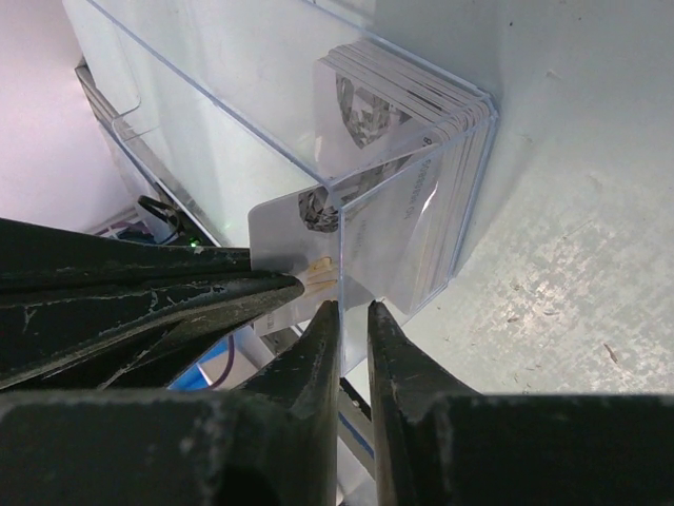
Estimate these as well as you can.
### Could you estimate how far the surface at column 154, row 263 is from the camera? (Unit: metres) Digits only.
0.110

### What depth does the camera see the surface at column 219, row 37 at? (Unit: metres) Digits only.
0.239

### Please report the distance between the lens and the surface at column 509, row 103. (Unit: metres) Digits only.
0.126

